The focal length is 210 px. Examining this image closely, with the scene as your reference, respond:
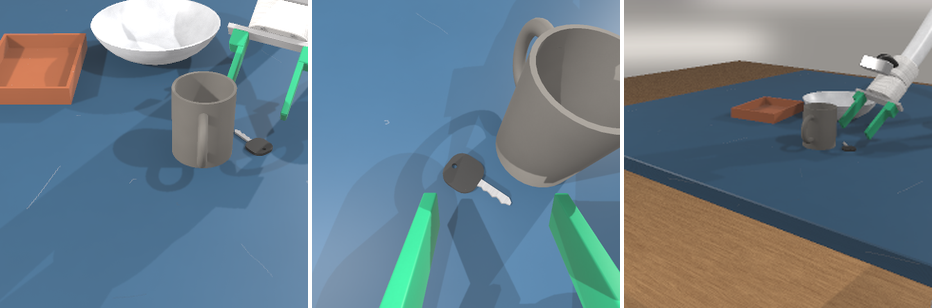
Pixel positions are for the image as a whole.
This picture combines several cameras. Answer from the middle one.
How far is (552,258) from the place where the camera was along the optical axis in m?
0.13

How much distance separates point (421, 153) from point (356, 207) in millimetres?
55

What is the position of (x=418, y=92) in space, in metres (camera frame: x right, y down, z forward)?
(-0.040, -0.052, 0.181)

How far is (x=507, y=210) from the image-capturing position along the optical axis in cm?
14.5

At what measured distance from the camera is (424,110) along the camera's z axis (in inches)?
6.87

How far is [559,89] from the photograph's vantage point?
0.485ft

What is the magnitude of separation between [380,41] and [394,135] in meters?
0.10

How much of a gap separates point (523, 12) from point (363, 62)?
0.18 m

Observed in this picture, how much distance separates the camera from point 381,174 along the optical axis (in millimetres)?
151

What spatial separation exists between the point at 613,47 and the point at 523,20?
0.503ft

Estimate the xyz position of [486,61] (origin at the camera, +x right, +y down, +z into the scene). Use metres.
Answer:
(0.020, -0.088, 0.202)

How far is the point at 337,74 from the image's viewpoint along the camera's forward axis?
0.18m

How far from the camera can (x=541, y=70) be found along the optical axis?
0.13m

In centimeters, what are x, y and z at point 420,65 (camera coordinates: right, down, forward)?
(-4.2, -8.1, 19.4)

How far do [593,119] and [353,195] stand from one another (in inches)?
6.71

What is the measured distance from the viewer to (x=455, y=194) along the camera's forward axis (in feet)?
0.48

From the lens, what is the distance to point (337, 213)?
13.8 centimetres

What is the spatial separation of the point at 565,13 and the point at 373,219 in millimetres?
292
